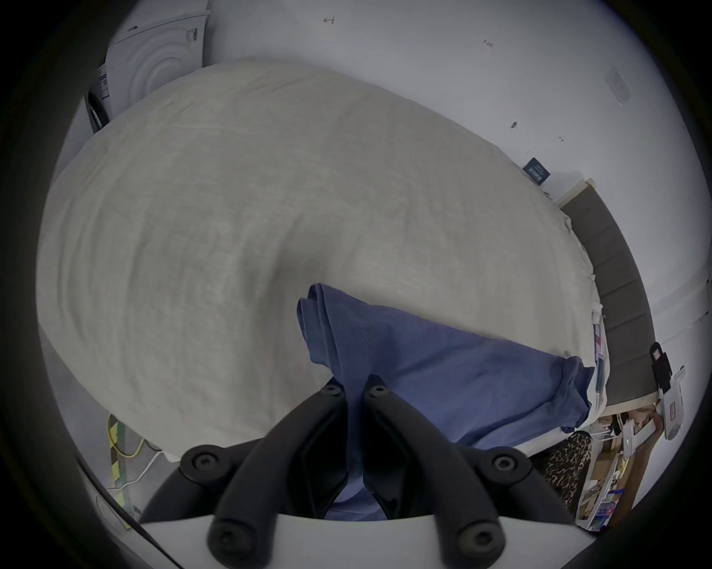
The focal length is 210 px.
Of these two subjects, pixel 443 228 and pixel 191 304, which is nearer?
pixel 191 304

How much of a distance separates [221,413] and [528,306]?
485 mm

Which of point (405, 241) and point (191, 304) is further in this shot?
point (405, 241)

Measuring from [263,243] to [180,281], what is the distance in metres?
0.095

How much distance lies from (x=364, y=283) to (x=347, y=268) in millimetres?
23

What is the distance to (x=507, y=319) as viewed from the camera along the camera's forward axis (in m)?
0.279

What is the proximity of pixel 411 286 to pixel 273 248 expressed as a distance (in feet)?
0.514

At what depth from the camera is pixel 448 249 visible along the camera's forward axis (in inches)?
11.09

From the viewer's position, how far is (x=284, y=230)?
212 millimetres

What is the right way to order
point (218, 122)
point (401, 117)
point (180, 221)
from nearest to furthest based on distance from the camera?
point (180, 221)
point (218, 122)
point (401, 117)

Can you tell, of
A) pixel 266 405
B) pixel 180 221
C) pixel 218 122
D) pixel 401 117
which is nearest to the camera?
pixel 266 405

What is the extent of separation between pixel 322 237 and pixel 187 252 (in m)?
0.147

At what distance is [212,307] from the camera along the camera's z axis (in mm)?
161

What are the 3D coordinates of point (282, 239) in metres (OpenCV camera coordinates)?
(-0.078, -0.047, 0.207)

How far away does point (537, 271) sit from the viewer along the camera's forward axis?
377 millimetres

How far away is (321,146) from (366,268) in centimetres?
21.9

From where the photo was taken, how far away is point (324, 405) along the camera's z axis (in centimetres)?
7.8

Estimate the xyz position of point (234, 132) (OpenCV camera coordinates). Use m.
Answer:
(-0.201, -0.250, 0.246)

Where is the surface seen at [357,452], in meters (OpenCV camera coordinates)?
(0.000, 0.080, 0.080)

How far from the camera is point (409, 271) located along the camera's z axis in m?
0.244

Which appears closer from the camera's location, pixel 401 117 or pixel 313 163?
pixel 313 163

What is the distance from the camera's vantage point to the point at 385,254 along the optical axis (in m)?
0.241

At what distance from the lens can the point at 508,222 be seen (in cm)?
39.9
